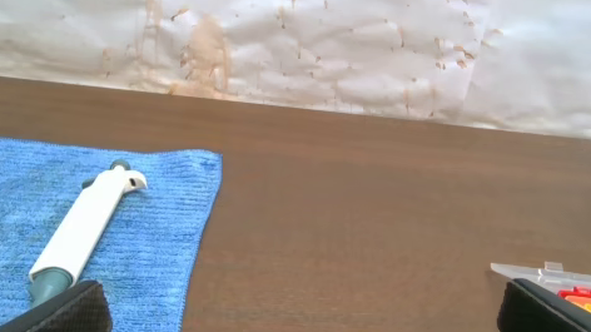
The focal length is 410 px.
which is nearer, the spot at (208,70) or the spot at (547,316)
1: the spot at (208,70)
2: the spot at (547,316)
-> 2: the spot at (547,316)
Which is the more faraway one, the spot at (25,191) or the spot at (33,15)?
1: the spot at (33,15)
2: the spot at (25,191)
-> 1: the spot at (33,15)
How far is the spot at (299,48) from me, looking through this camera?
1: 114 centimetres
2: 15 centimetres
3: 57 centimetres
4: 29 centimetres
-> 3: 57 centimetres
What's the camera depth reading for the spot at (442,189)?
1: 46 centimetres
2: 28 centimetres
3: 17 centimetres
4: 11 centimetres
-> 1: 46 centimetres
